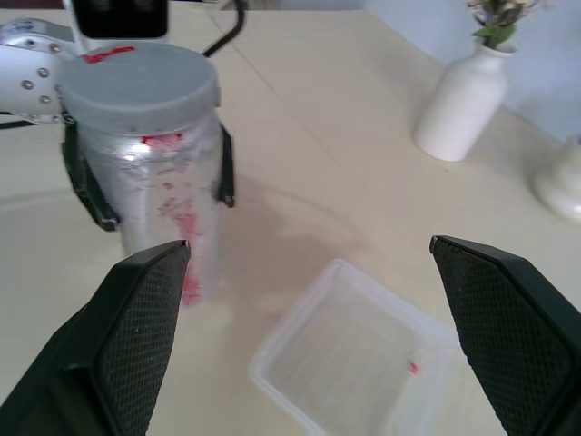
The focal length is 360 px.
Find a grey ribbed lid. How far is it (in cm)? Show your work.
Position in the image: (140, 88)
Edge pixels: (61, 88), (218, 88)
Apparent size = 218 − 61 = 157 px
Real size ≈ 4.8 cm
Depth = focal length × real size ÷ apparent size = 360 × 4.8 ÷ 157 = 11.0 cm
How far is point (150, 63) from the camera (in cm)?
12.1
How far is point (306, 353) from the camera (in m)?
0.266
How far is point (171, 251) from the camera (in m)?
0.090
